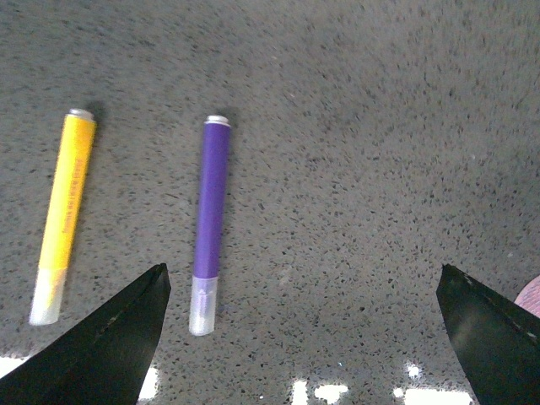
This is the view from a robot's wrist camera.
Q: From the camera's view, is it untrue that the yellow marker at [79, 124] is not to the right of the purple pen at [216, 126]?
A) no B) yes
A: A
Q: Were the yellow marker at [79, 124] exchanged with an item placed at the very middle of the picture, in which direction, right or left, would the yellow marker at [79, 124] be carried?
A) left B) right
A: B
